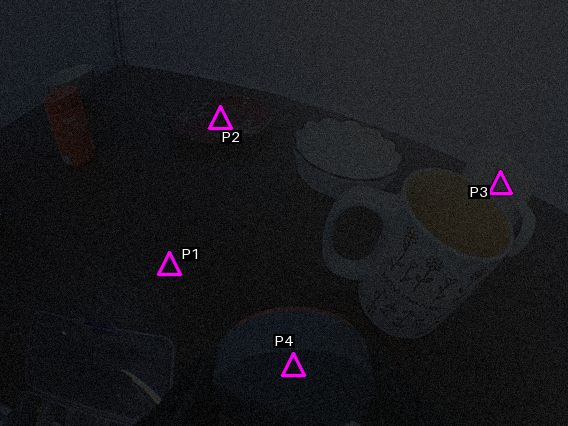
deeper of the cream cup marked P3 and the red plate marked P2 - the red plate
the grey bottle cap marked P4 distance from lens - 2.8 in
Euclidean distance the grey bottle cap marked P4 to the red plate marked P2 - 17.4 in
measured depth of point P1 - 10.5 in
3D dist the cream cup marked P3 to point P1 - 13.8 in
